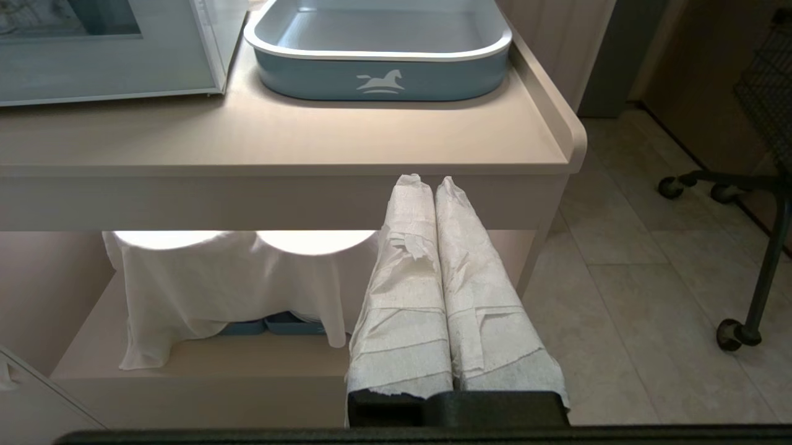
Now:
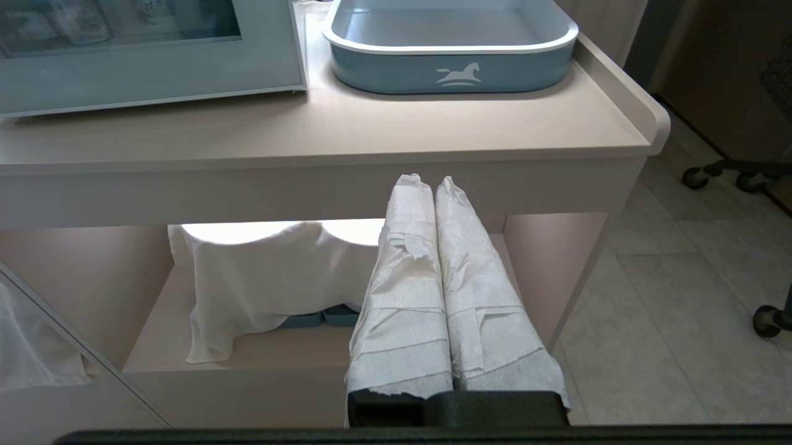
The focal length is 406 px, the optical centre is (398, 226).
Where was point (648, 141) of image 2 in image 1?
[566, 159]
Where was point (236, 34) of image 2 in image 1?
[136, 33]
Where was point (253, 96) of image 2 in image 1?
[168, 97]
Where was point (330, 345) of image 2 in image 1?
[273, 352]
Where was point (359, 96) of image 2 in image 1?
[279, 101]
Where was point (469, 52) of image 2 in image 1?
[393, 59]
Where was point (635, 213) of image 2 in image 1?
[608, 221]
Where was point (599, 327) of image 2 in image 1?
[563, 337]
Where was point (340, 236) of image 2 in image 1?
[274, 244]
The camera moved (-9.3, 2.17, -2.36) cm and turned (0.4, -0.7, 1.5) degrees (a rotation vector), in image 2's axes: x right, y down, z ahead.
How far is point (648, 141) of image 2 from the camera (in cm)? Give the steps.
Match in image 1: (566, 159)
Lens distortion: small
With the camera's turn undone = (566, 159) rotated by (-0.4, 0.7, -1.5) degrees = (570, 157)
Disparity in x = 570 - 648 = -78 px
Pixels from centre = 570 - 398 = 172 px
Depth = (focal length * move right - pixels from centre * move ahead) / disparity = (406 * (-9.3) - 172 * (-2.36)) / (-78) = (-3775.8 - (-405.92)) / (-78) = -3369.88 / (-78) = 43.2 cm
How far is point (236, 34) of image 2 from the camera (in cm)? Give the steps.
Match in image 1: (136, 33)
Lens distortion: small
With the camera's turn undone = (136, 33) rotated by (-0.4, 0.7, -1.5) degrees = (139, 45)
Disparity in x = 139 - 236 = -97 px
Pixels from centre = 139 - 398 = -259 px
Depth = (focal length * move right - pixels from centre * move ahead) / disparity = (406 * (-9.3) - (-259) * (-2.36)) / (-97) = (-3775.8 - 611.24) / (-97) = -4387.04 / (-97) = 45.2 cm
